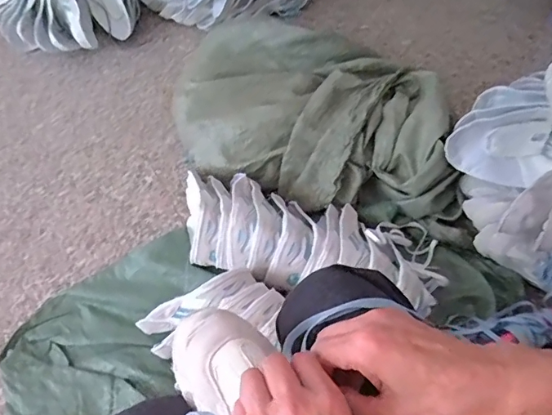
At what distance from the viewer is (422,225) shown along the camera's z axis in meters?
0.94

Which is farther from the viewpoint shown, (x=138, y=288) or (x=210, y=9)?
(x=210, y=9)

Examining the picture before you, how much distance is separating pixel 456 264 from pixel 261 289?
1.295ft

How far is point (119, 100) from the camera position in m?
1.23

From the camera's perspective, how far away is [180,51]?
4.357ft

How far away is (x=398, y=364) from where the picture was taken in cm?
28.8

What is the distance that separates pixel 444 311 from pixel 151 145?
764mm

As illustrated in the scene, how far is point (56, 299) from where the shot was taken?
0.90 meters

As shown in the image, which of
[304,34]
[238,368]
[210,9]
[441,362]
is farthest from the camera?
[210,9]

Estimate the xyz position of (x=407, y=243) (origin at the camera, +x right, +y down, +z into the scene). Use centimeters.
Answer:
(25.9, 7.0, 91.1)

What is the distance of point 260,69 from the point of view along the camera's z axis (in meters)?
1.01

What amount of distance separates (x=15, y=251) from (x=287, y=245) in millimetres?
606

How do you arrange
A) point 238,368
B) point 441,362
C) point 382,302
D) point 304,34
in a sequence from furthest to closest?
point 304,34
point 382,302
point 238,368
point 441,362

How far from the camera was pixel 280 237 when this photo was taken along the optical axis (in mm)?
821

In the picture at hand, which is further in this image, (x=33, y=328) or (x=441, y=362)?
(x=33, y=328)

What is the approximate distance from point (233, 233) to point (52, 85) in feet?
2.63

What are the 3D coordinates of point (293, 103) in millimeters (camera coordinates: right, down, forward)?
(37, -220, 975)

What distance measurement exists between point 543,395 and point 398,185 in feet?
2.21

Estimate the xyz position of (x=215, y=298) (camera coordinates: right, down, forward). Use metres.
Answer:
(-0.097, 0.147, 0.747)

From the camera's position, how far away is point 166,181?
1.07 metres

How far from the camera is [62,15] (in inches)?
49.47

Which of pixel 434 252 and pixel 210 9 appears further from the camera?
pixel 210 9

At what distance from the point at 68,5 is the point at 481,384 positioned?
1.35m
